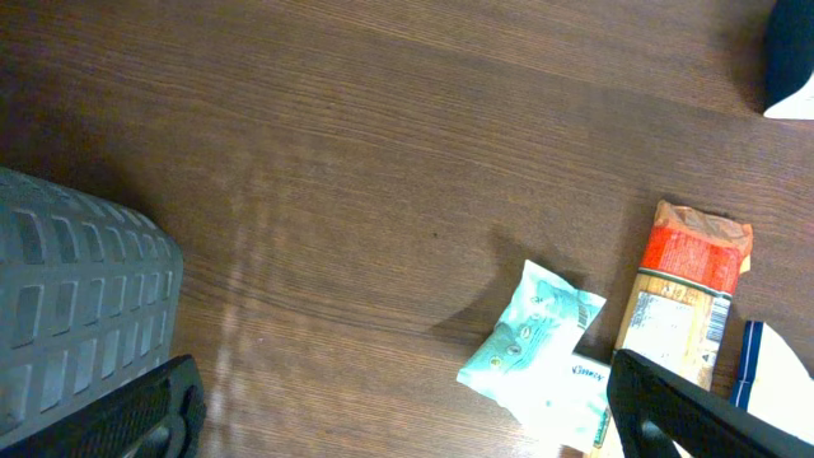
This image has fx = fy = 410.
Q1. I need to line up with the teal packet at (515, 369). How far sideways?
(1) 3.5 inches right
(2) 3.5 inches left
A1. 1

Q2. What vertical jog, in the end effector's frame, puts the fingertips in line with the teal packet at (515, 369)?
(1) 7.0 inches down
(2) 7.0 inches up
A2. 1

